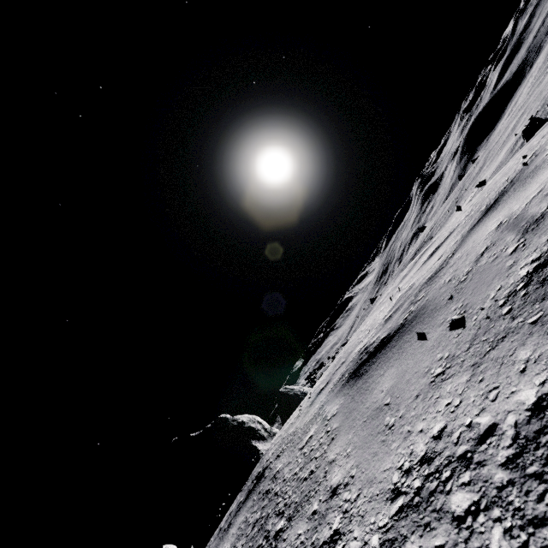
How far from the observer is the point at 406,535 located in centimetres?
80

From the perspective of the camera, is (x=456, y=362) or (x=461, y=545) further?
(x=456, y=362)

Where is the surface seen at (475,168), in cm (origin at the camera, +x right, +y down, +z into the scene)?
(2684, -1407, 3647)

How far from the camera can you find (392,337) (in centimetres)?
223

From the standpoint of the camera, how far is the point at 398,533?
0.83 meters

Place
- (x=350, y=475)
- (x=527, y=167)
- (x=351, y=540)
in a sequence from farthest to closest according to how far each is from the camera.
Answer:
(x=527, y=167) → (x=350, y=475) → (x=351, y=540)

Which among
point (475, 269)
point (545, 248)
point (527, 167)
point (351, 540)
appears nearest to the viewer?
point (351, 540)

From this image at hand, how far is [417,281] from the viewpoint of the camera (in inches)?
120

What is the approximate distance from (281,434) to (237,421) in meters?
4.31

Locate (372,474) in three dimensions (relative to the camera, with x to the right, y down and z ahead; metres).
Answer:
(0.42, 0.85, 1.16)

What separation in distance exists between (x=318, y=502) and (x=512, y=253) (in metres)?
1.62

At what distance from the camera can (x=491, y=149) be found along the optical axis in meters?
33.6

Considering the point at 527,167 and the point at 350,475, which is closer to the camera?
the point at 350,475

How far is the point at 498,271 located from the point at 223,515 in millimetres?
7780

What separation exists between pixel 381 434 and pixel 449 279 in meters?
1.21

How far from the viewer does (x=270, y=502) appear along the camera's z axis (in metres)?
2.24

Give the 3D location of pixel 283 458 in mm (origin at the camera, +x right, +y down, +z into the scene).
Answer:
(101, 1902, 2824)

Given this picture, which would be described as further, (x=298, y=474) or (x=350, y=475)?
(x=298, y=474)

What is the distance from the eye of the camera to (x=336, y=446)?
1754 mm

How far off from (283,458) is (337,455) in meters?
1.47

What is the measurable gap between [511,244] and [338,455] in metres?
1.52

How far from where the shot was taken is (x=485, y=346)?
1.06 meters

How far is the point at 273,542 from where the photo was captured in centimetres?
163
